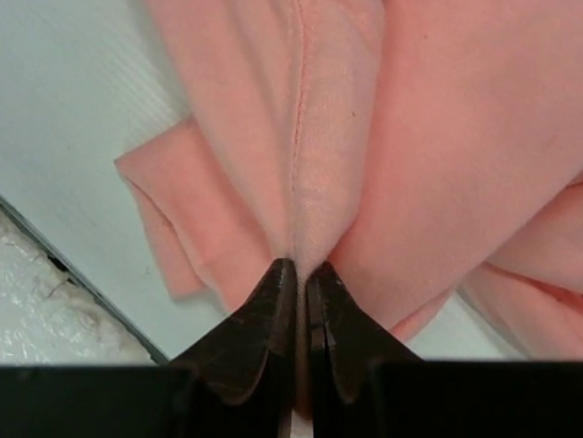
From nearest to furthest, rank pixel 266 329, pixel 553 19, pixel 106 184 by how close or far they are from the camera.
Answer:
pixel 266 329, pixel 553 19, pixel 106 184

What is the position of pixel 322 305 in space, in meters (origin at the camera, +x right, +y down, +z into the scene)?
(0.006, 0.016, 0.109)

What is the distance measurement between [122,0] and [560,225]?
173 millimetres

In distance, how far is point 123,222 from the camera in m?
0.21

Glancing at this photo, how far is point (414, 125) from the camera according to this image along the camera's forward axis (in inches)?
6.91

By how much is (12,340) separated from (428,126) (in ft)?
0.56

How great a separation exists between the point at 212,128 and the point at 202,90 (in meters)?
0.01

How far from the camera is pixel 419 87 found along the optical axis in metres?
0.18

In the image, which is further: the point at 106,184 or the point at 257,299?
the point at 106,184

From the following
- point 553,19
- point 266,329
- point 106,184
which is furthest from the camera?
point 106,184

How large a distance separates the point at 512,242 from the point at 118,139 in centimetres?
14.5

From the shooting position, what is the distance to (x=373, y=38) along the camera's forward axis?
0.17 m

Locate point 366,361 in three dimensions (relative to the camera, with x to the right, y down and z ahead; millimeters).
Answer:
(11, 20, 83)

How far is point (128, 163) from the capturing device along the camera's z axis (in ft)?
0.67

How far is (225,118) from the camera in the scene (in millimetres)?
172

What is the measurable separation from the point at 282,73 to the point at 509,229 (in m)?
0.09

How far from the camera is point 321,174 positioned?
16.5cm

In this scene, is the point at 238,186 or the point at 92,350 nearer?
the point at 238,186

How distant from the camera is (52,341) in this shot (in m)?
0.22

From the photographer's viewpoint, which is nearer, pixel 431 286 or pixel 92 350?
pixel 431 286

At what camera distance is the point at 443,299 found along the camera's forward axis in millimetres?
185

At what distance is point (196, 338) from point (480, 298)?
0.353ft

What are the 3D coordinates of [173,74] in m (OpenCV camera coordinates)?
(-0.044, -0.053, 0.210)
